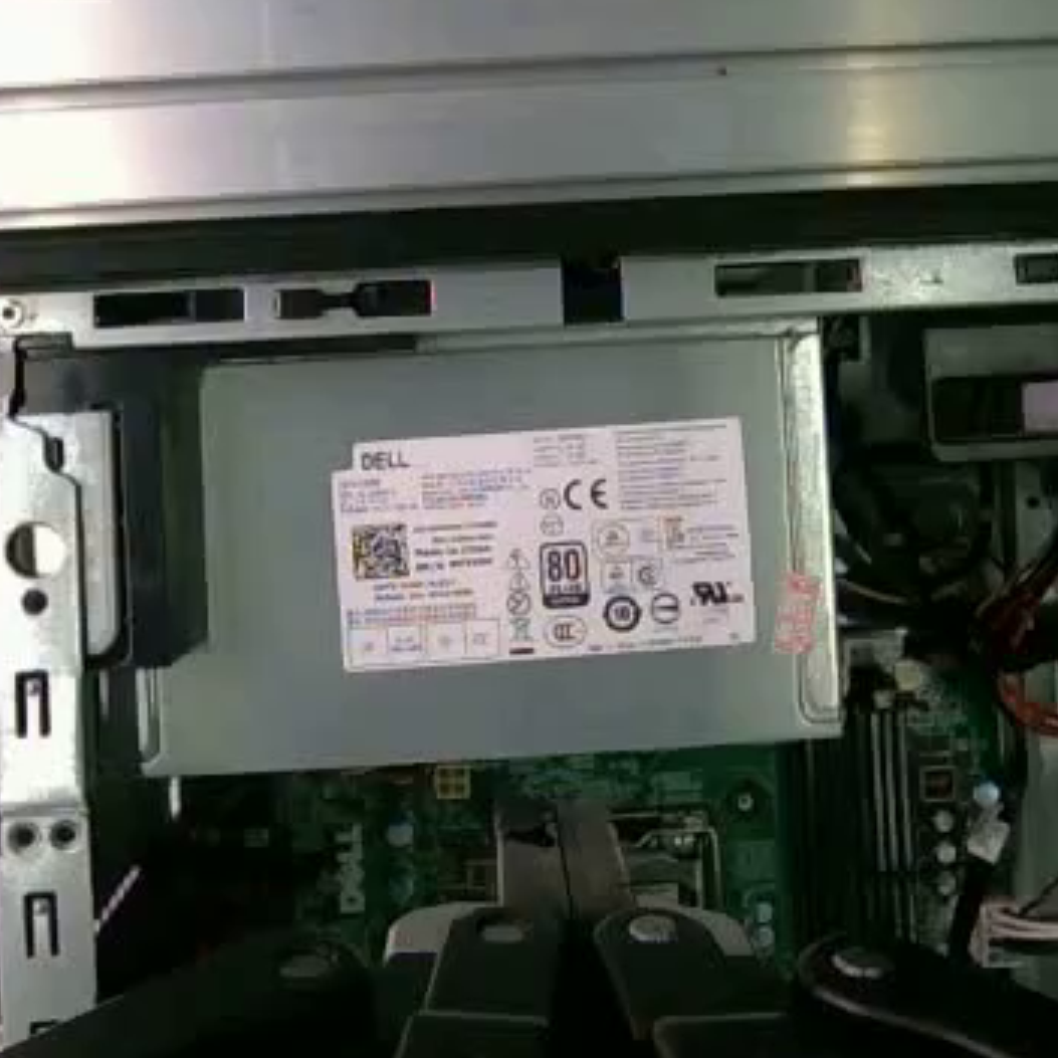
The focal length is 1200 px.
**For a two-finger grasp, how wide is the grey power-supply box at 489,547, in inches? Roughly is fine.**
Probably around 3 inches.

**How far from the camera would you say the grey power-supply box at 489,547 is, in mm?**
The depth is 222 millimetres.

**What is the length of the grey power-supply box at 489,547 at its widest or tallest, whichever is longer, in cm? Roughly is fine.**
Around 12 centimetres, longest side.

